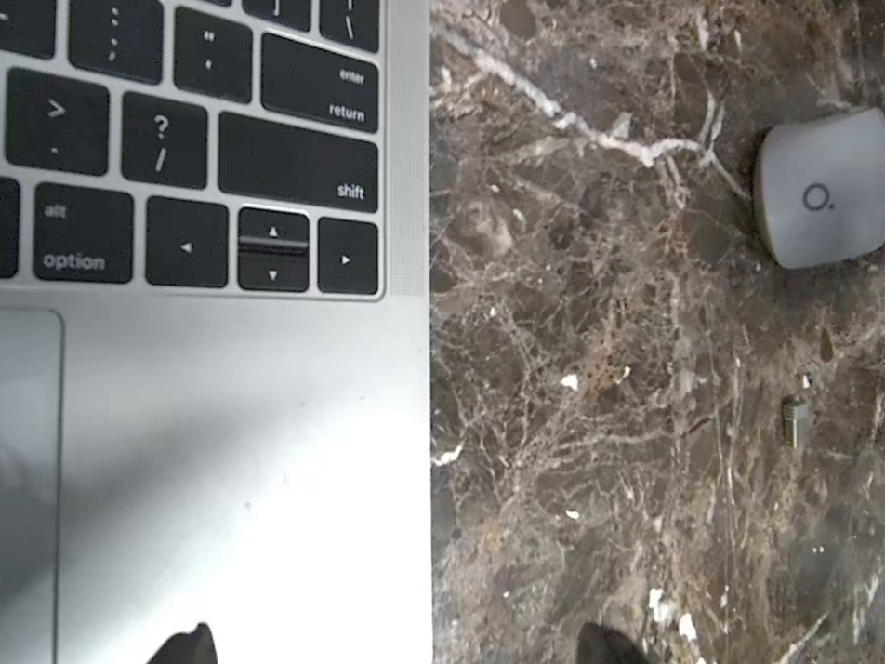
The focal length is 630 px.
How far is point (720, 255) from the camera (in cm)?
26.9
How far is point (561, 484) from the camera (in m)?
0.204
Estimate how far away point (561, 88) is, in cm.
21.1
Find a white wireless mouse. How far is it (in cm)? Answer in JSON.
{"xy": [828, 166], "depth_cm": 26.8}
